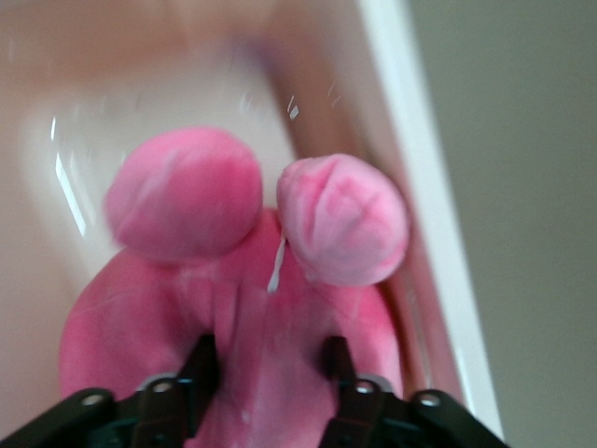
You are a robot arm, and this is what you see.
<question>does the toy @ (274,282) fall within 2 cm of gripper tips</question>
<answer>No</answer>
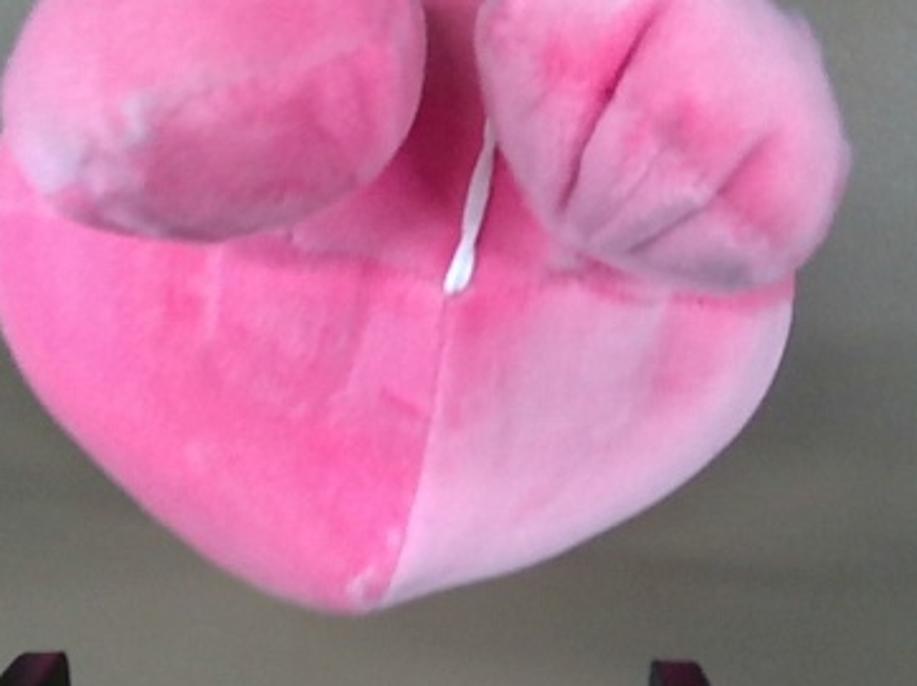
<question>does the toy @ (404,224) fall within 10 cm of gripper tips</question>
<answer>Yes</answer>
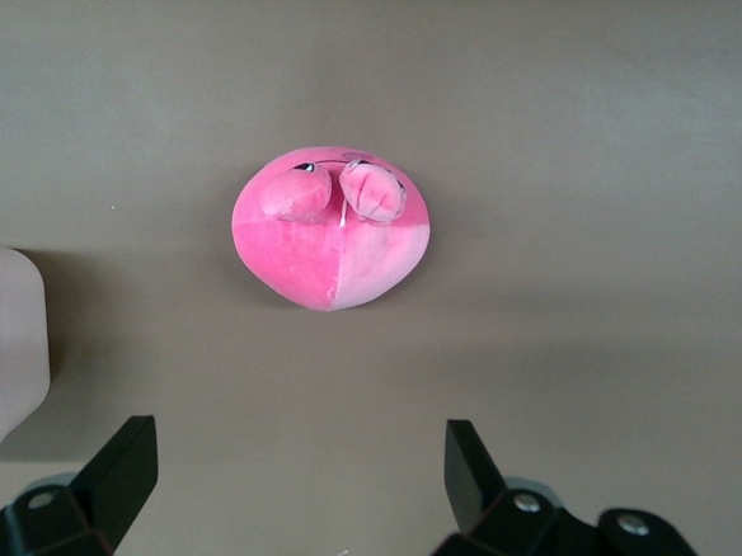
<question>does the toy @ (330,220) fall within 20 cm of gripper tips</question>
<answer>No</answer>
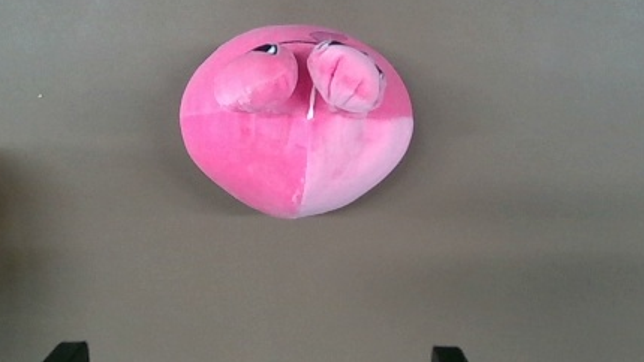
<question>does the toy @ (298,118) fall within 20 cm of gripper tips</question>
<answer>No</answer>
